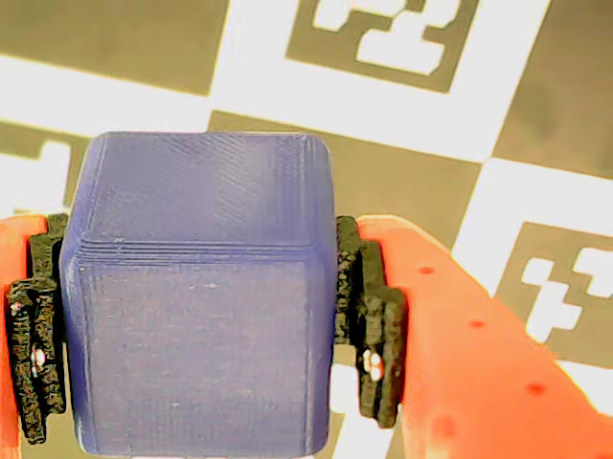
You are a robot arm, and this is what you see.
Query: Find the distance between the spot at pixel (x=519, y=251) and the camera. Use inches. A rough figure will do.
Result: Its depth is about 7 inches.
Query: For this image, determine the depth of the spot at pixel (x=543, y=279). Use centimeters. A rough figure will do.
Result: Depth: 18 centimeters.
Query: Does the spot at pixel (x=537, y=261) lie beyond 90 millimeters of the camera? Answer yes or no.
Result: Yes.
